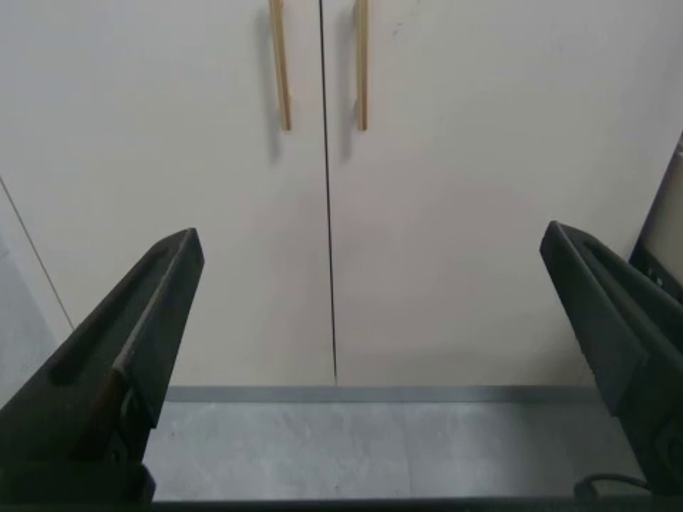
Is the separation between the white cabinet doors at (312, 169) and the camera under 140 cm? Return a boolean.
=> true
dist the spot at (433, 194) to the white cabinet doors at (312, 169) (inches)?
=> 5.9 in
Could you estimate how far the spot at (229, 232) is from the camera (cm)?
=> 60.3 cm
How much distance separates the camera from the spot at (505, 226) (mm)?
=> 597 mm
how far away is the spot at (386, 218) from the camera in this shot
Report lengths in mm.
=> 590 mm
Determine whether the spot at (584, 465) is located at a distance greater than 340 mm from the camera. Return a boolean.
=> true
